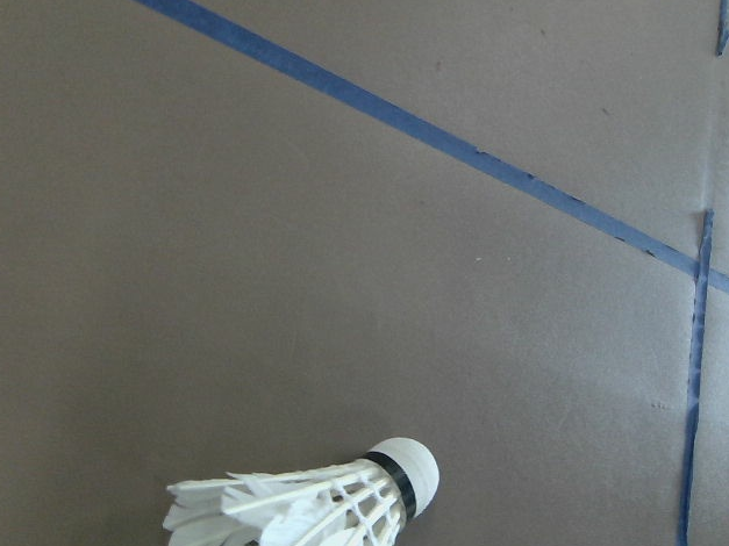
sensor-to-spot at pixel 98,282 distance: 17.5 cm
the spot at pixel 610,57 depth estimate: 31.2 cm
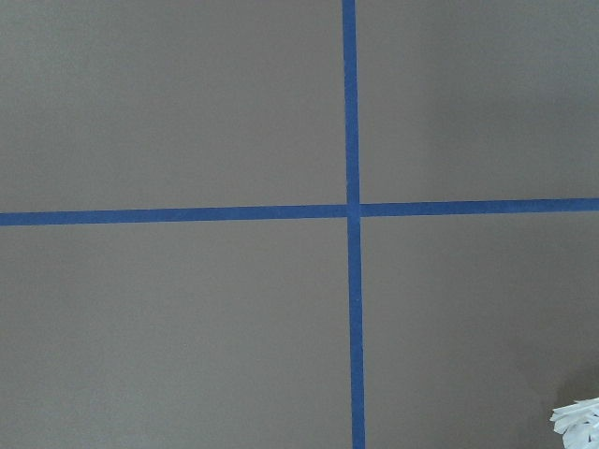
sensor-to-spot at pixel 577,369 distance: 34.1 cm
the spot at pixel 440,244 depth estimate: 34.0 cm
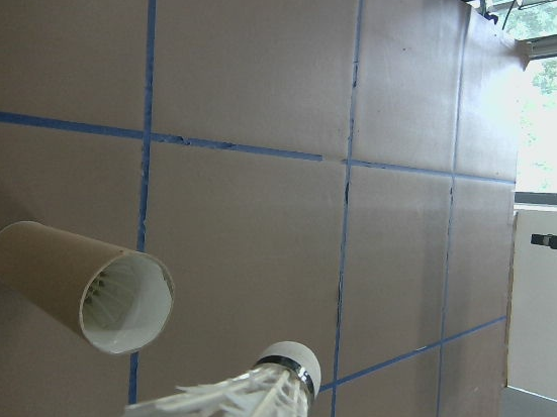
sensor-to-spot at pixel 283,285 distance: 73.3 cm
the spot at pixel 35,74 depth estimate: 47.0 cm
